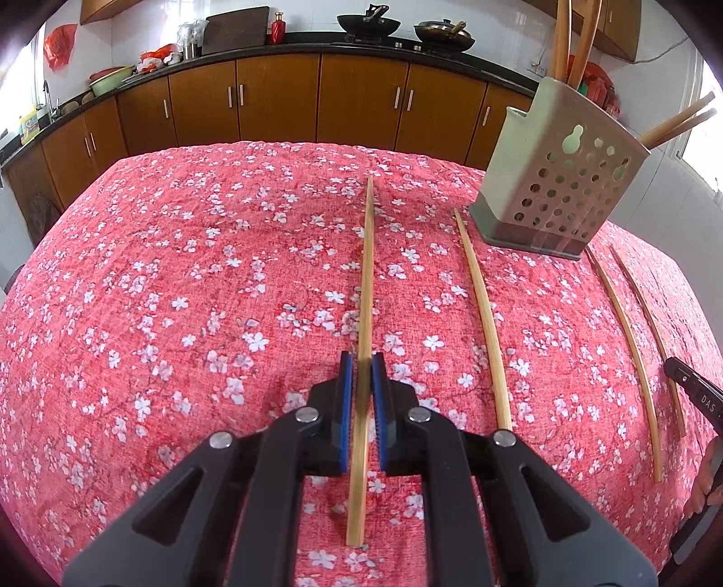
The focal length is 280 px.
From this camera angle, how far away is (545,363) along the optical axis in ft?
0.468

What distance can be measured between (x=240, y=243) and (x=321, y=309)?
0.080 m

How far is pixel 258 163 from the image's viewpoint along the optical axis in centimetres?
25.5

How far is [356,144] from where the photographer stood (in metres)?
1.214

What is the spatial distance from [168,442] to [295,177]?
23.5 cm

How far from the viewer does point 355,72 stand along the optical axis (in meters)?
0.922

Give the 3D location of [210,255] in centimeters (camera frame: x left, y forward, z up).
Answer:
(10.2, 16.8, 2.7)

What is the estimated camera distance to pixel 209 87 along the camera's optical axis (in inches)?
34.86

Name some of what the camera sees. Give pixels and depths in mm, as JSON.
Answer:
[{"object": "bamboo chopstick", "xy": [367, 289], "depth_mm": 156}, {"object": "counter", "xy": [190, 280], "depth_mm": 152}, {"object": "utensil holder", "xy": [564, 190], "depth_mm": 164}]

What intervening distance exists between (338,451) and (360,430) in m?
0.050

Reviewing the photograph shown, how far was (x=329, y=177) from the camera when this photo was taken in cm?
24.7

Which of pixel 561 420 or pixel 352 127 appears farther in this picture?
pixel 352 127

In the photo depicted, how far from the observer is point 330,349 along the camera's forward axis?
0.138 m

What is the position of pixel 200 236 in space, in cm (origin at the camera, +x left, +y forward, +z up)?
(11.8, 17.9, 4.3)

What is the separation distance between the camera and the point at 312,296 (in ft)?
0.515

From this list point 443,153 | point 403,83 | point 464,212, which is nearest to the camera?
point 464,212

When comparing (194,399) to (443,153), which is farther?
(443,153)

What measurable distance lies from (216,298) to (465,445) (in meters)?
0.145
